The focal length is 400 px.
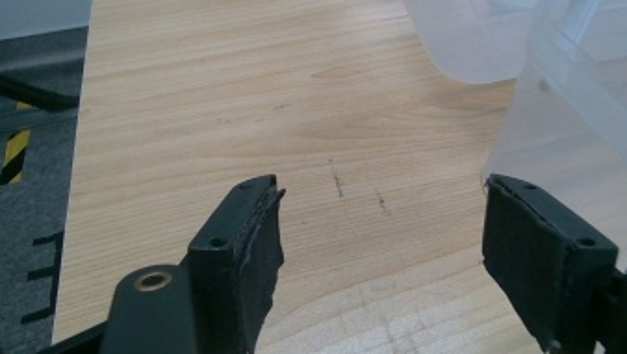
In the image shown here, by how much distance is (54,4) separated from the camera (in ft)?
4.06

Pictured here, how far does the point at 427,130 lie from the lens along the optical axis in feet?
0.84

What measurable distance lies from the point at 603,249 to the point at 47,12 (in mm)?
1529

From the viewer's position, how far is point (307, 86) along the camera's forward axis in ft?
0.95

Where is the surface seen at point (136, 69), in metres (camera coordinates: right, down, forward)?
(-0.132, -0.080, 0.311)

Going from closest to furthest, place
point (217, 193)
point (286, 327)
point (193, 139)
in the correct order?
1. point (286, 327)
2. point (217, 193)
3. point (193, 139)

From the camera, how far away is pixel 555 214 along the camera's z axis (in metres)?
0.08

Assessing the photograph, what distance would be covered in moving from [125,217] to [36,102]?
1.11 meters

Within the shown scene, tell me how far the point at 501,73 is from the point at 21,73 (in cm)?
146.9

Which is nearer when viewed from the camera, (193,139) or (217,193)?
(217,193)

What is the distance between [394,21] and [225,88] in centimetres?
15.2

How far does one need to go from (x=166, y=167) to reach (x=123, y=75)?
103 mm

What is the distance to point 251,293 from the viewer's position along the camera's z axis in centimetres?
7.9

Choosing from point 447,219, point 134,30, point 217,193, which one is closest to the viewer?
point 447,219

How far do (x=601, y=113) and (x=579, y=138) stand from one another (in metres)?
0.02

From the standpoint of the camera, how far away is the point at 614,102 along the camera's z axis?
0.12 meters

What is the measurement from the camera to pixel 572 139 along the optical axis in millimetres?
152

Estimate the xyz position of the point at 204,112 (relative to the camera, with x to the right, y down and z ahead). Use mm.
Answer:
(-73, -44, 279)

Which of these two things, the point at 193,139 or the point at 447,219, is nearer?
the point at 447,219

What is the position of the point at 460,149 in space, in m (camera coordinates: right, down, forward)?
(0.092, -0.017, 0.246)

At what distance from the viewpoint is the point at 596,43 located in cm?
14.1

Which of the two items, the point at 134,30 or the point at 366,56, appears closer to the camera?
the point at 366,56

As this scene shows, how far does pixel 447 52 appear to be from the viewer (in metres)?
0.25
